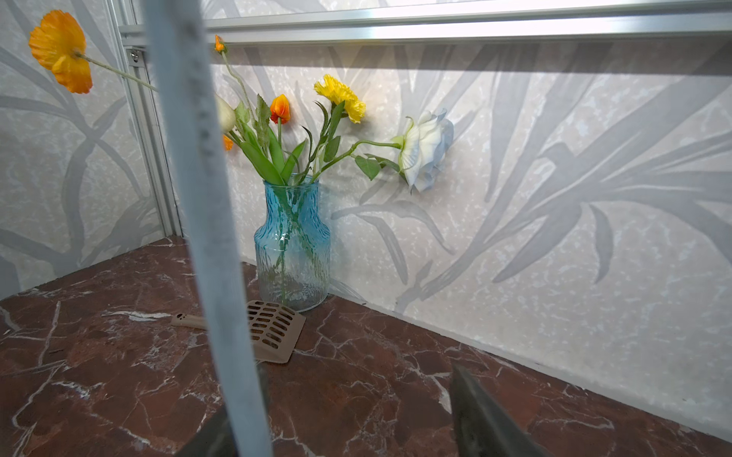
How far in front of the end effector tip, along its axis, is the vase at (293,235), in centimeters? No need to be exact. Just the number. 29
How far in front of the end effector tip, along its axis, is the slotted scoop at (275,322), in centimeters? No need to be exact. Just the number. 22
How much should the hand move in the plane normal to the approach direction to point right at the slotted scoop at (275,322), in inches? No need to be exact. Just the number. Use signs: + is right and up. [-5, -8]
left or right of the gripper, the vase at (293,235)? left
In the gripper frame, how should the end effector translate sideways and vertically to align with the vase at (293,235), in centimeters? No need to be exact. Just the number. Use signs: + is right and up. [-10, -10]
